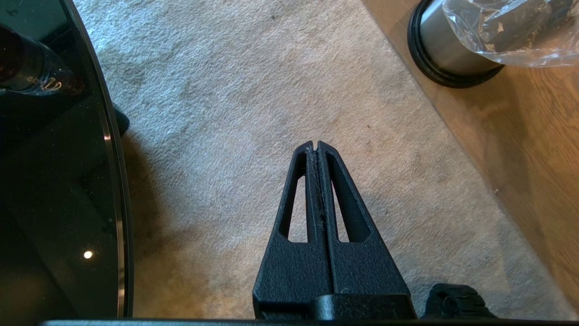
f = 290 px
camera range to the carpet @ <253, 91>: 65.1 cm
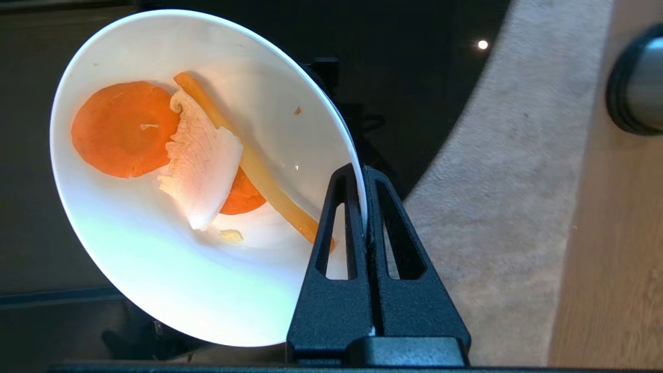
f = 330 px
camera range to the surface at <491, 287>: 85.2 cm
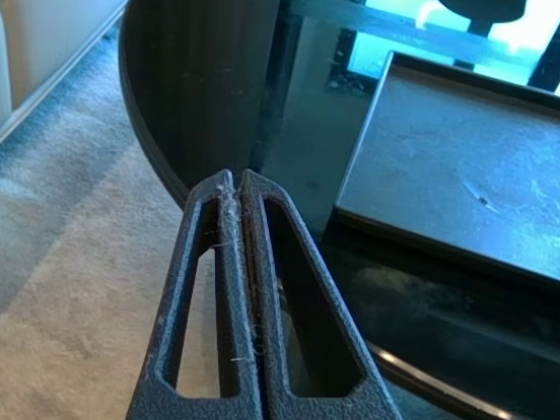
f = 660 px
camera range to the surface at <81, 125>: 121.5 cm
